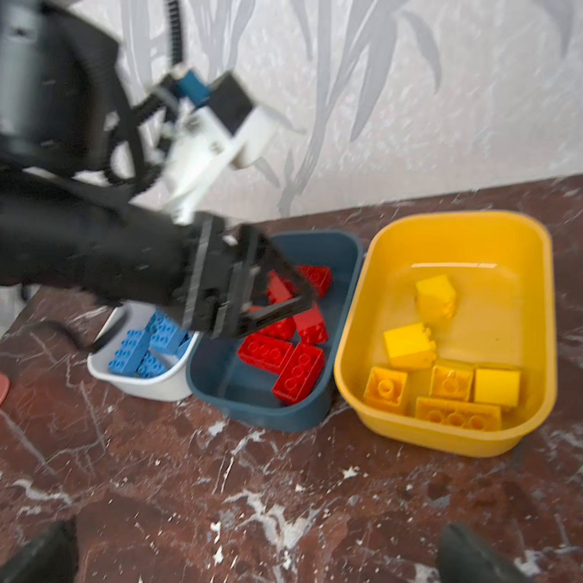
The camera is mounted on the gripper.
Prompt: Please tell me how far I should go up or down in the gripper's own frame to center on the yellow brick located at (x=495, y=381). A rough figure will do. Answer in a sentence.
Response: The gripper should go 9cm down.

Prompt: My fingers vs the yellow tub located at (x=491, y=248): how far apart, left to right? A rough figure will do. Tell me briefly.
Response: Estimate: 26cm right.

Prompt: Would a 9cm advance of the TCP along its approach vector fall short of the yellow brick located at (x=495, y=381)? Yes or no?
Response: Yes.

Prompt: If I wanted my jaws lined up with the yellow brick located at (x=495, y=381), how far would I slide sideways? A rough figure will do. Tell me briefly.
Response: Approximately 21cm right.

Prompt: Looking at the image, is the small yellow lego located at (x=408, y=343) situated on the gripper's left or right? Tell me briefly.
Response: Right.

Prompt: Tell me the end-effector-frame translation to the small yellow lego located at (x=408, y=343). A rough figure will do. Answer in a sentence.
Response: Move 15cm right, 9cm down and 26cm forward.

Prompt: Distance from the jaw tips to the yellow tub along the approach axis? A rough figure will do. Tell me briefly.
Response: 34cm forward.

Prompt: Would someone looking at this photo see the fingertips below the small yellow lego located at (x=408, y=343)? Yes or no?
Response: Yes.

